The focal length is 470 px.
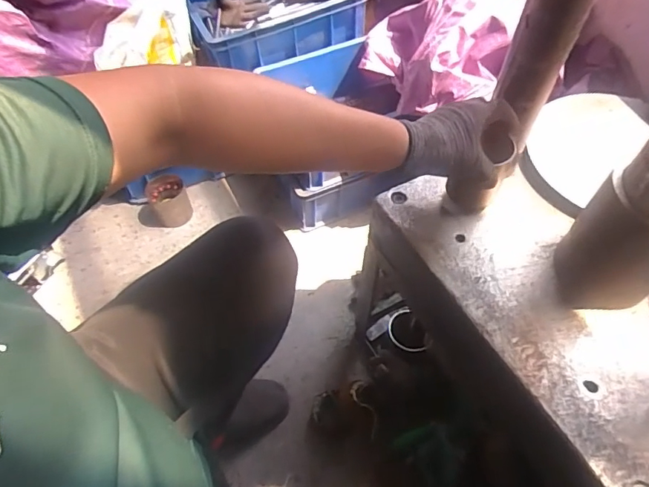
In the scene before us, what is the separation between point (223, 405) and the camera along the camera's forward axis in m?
0.585

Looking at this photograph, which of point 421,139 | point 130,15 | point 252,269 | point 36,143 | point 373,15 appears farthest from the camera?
point 373,15

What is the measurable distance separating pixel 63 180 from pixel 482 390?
74.2 centimetres

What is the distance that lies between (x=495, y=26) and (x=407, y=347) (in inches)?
23.36

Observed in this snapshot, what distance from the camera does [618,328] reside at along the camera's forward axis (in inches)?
21.45

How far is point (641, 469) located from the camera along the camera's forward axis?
0.461 meters

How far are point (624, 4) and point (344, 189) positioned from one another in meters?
0.689

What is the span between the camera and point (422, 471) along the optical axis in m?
0.817

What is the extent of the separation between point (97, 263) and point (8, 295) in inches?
34.95

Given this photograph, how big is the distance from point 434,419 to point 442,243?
39.0 centimetres

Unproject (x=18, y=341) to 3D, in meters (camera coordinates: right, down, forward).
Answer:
(-0.189, 0.061, 0.291)

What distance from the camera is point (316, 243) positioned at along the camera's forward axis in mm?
1131

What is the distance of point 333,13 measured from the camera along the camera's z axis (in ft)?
3.535

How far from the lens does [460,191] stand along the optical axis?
0.630m

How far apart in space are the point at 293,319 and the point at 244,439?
0.266 m

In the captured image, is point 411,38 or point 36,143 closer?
point 36,143

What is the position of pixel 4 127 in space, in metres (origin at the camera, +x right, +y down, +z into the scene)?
(-0.196, -0.071, 0.289)

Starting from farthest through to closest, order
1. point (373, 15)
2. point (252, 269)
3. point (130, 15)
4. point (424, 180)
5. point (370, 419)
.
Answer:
point (373, 15) > point (130, 15) > point (370, 419) > point (424, 180) > point (252, 269)

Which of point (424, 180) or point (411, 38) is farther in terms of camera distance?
point (411, 38)

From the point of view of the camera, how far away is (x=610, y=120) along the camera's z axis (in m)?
0.729

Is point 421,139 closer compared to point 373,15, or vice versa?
point 421,139

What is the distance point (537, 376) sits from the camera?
20.22 inches

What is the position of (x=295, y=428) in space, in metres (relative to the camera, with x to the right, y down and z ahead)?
(-0.054, 0.350, 0.891)
